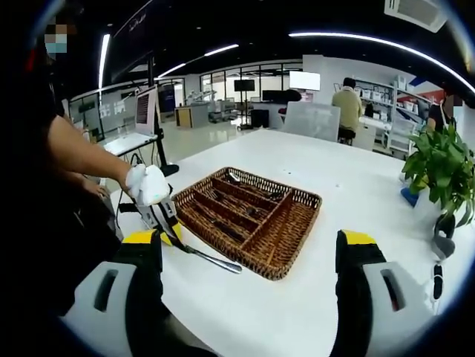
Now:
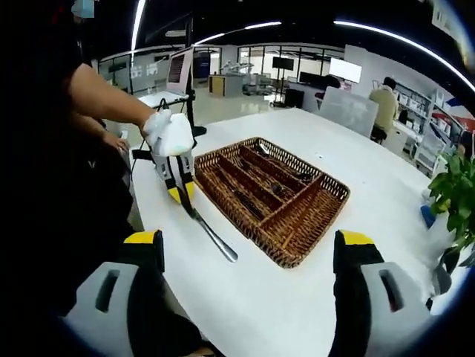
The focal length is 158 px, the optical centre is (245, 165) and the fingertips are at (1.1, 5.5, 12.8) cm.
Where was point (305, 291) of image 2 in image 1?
[297, 297]
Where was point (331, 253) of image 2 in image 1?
[315, 259]
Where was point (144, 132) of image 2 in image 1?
[125, 186]
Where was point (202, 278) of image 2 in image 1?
[202, 302]
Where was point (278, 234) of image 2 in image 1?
[261, 252]
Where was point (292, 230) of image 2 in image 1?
[273, 246]
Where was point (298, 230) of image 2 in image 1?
[279, 244]
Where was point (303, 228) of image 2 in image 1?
[284, 242]
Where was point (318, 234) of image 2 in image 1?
[297, 245]
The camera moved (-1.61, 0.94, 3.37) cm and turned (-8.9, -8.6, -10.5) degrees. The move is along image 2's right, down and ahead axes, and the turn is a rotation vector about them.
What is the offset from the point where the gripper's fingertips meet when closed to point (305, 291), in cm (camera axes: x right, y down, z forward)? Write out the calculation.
In image 1: (297, 297)
Lens distortion: too large to triangulate
Depth ≈ 18.7 cm
Right of the camera ≈ 10.0 cm
Down from the camera ≈ 21.1 cm
From the fingertips = (right, down, depth) - fingertips = (10.0, 21.1, 18.7) - (1.1, 5.5, 12.8) = (8.9, 15.6, 5.9) cm
Between the fingers? no
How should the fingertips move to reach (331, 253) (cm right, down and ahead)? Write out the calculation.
In image 1: (315, 259)
Lens distortion: too large to triangulate
Depth ≈ 25.0 cm
Right of the camera ≈ 17.5 cm
Down from the camera ≈ 18.1 cm
From the fingertips = (right, down, depth) - fingertips = (17.5, 18.1, 25.0) - (1.1, 5.5, 12.8) = (16.4, 12.6, 12.2) cm
Between the fingers? no
